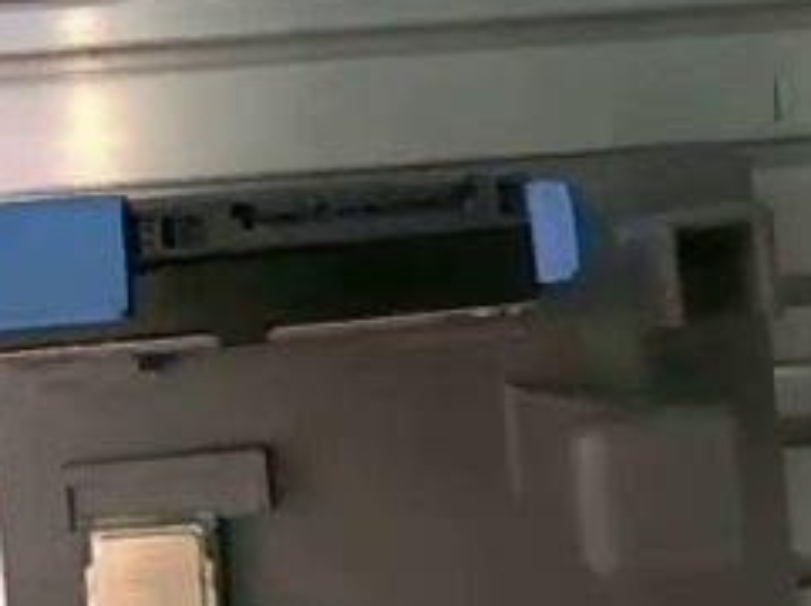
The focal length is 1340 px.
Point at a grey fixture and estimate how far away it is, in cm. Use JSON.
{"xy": [412, 456], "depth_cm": 36.8}
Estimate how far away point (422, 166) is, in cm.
38.1
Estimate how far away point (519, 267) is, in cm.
22.3
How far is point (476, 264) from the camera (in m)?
0.22
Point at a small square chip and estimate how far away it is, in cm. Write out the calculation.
Pixel: (149, 590)
Edges: (85, 589), (217, 589)
Span in the image = 217 − 85 = 132 px
Actual span ≈ 3.5 cm
Depth = focal length × actual span ÷ span in the image = 1340 × 3.5 ÷ 132 = 35.5 cm
